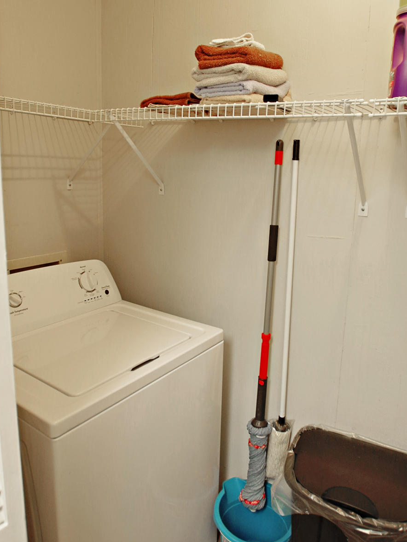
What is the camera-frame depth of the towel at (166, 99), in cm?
132.9
